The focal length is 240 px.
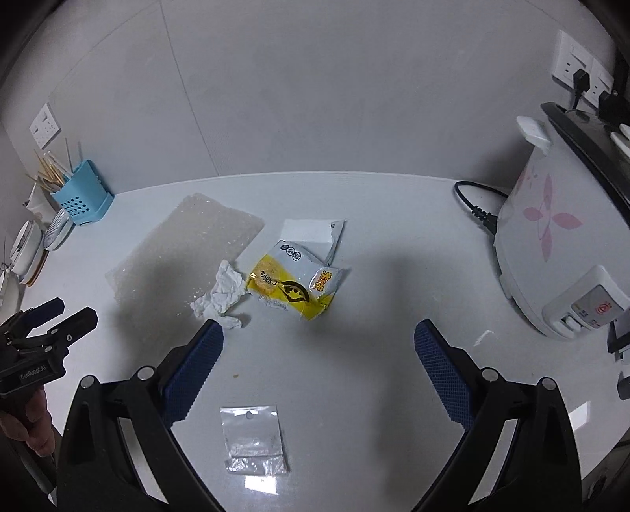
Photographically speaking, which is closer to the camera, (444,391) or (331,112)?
(444,391)

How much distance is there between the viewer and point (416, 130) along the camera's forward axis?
285 mm

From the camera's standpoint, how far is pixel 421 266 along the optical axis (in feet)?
0.890

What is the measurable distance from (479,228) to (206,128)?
43.2 centimetres

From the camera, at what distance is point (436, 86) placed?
0.733ft

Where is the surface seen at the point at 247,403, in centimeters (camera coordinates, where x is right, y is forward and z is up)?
(-7.3, 20.1, -14.5)

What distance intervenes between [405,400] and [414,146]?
12.77 inches

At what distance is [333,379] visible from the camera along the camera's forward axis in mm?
212

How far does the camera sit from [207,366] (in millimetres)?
87

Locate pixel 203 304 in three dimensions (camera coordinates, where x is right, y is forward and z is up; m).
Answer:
(-0.128, 0.240, -0.052)

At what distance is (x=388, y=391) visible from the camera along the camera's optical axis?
0.201 m

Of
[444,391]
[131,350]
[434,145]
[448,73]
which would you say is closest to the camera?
[444,391]

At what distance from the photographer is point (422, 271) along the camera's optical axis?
0.268m

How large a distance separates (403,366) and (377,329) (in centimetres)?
4.8

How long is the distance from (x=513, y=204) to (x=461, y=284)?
11.7cm

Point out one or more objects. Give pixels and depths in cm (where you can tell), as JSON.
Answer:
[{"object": "wrapper", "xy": [291, 287], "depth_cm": 24.0}, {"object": "small clear bag", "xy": [254, 438]}, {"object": "black cord", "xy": [473, 205]}, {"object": "table", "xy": [374, 355], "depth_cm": 22.2}]

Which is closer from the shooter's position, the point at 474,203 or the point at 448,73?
the point at 448,73

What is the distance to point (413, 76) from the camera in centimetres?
21.9
